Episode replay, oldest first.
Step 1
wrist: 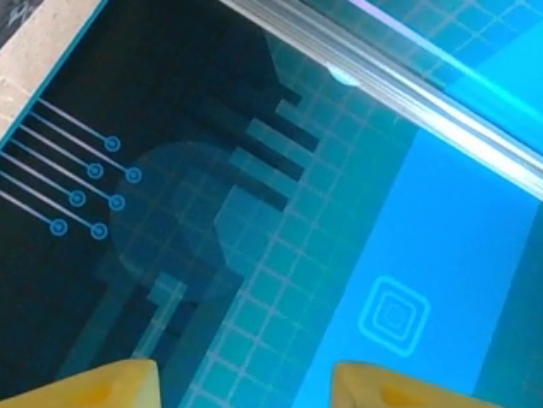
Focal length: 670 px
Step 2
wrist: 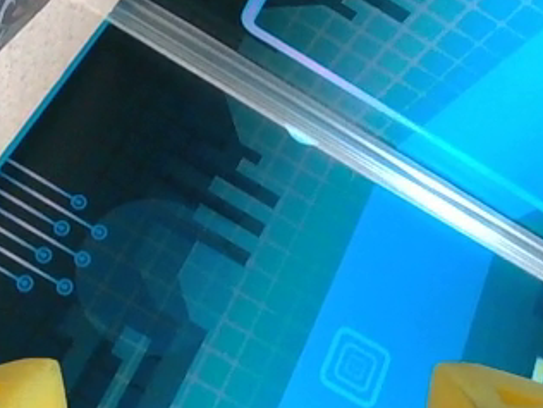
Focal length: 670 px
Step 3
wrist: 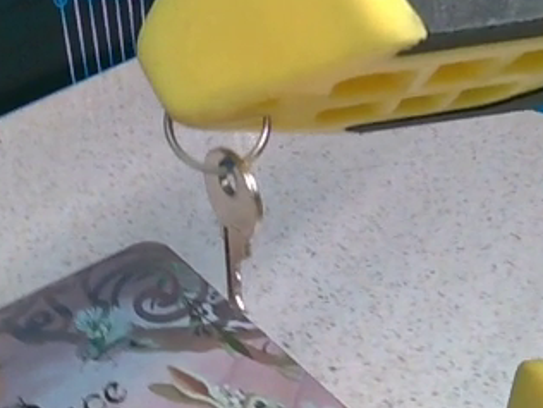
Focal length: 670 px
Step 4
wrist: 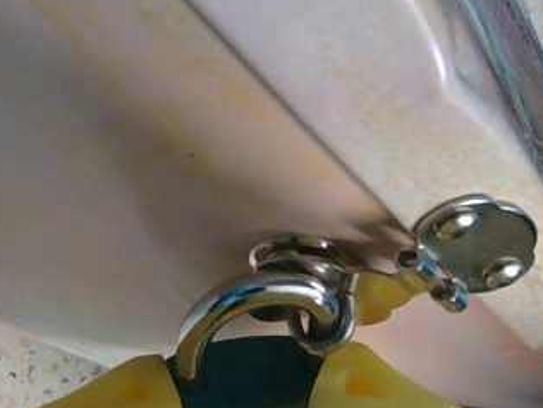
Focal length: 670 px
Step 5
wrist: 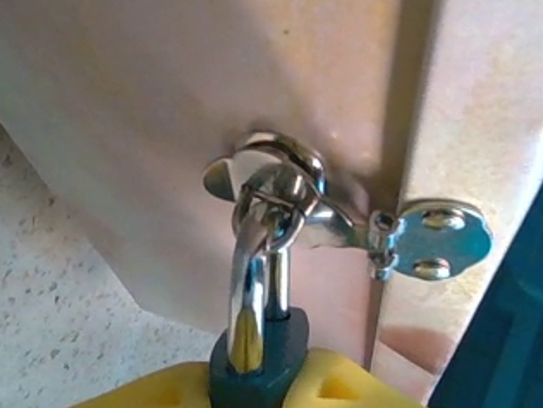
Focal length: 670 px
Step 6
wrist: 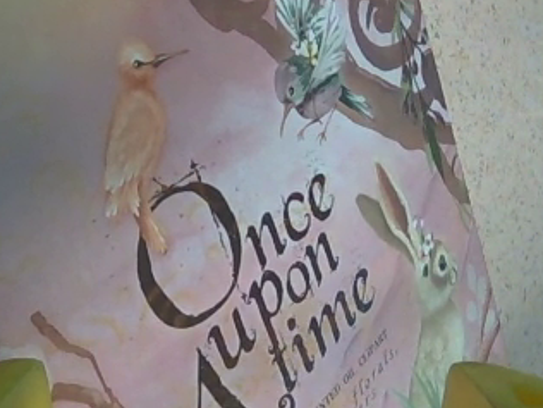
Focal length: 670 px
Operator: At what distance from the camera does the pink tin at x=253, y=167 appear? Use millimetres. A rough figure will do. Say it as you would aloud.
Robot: One hundred forty-one millimetres.
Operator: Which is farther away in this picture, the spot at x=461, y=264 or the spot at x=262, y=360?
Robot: The spot at x=461, y=264.
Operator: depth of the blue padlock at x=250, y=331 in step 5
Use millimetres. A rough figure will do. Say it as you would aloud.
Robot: Seventy-nine millimetres.
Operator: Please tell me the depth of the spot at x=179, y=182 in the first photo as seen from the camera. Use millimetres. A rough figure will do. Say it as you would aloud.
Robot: Seven hundred sixty-four millimetres.
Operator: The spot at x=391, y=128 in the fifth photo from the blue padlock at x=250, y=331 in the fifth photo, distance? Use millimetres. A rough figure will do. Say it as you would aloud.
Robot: Twenty-eight millimetres.
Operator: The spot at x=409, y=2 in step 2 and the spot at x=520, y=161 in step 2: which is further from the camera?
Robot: The spot at x=520, y=161 in step 2.
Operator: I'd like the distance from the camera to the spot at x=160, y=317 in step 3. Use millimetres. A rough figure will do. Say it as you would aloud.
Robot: Three hundred fifteen millimetres.
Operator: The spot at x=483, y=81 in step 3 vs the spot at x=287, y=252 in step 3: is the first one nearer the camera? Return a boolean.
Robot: True
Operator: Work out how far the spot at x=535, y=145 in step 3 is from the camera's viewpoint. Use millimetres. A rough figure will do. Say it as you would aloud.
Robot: Six hundred twelve millimetres.
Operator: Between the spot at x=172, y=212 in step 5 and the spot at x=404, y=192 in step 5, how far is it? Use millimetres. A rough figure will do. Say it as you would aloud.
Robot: Fifty-three millimetres.
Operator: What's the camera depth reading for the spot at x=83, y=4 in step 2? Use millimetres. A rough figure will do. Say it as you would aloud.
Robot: Six hundred sixty-three millimetres.
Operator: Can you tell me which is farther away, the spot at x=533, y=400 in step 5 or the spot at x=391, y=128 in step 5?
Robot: The spot at x=533, y=400 in step 5.
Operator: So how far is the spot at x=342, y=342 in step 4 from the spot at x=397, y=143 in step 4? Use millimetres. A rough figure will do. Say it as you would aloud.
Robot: Thirty-two millimetres.
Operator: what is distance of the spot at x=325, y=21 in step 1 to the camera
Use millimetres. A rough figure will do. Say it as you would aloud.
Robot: Eight hundred twenty-nine millimetres.
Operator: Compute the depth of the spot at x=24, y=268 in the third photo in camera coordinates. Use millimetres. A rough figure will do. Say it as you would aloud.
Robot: Four hundred sixty-five millimetres.
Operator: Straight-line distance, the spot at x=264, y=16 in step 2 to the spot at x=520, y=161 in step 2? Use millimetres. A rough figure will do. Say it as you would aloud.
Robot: Three hundred fifty-eight millimetres.
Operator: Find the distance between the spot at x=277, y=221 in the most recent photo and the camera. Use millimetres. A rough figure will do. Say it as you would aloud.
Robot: One hundred forty-six millimetres.
